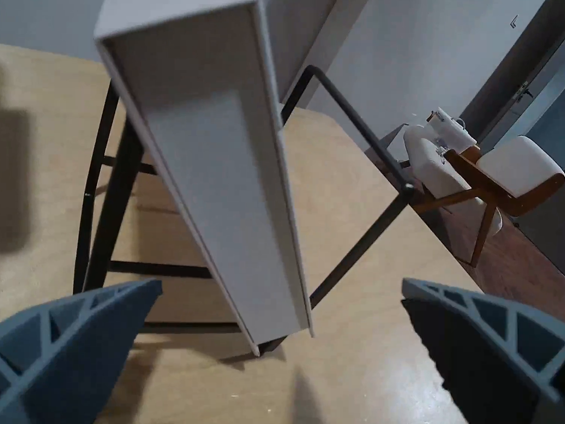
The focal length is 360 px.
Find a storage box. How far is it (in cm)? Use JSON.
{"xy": [182, 30], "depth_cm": 6.7}
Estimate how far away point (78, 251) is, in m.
0.212
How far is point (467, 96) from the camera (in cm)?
287.8
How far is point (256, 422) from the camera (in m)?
0.187
